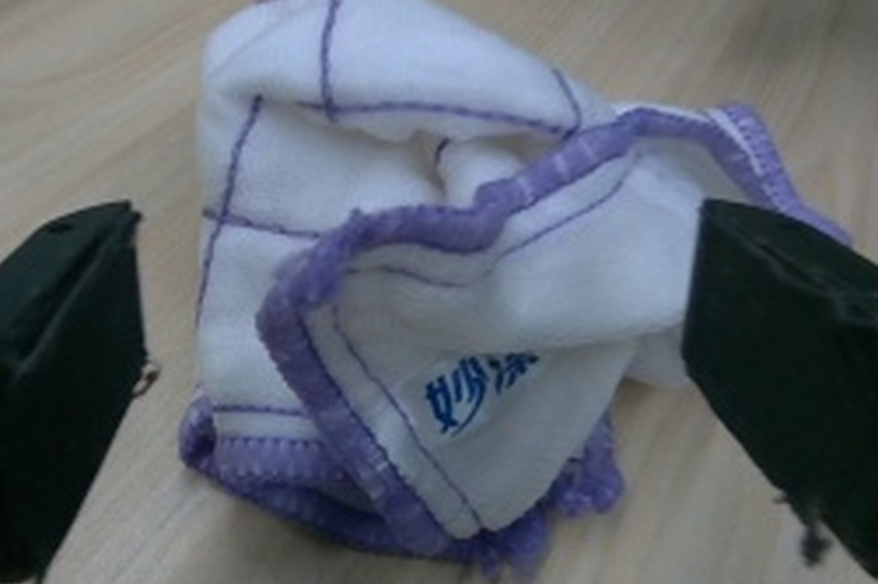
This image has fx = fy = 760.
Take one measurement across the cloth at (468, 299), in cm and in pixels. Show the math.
Real span ≈ 9.0 cm
Endpoints: (382, 549), (549, 67)
Span in pixels = √((549 - 382)² + (549 - 67)²) = 510 px
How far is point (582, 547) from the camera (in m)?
0.137
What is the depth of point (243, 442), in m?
0.121
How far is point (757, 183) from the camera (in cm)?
14.8
